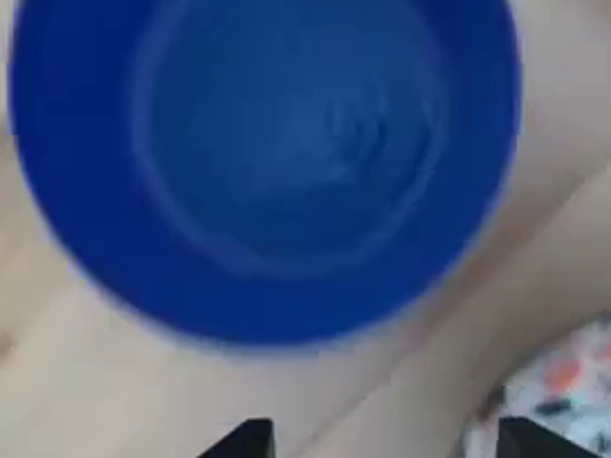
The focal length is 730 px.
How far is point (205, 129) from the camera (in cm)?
21.1
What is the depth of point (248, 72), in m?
0.206
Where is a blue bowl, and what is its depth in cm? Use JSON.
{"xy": [266, 63], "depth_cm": 20.5}
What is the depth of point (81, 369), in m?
0.237
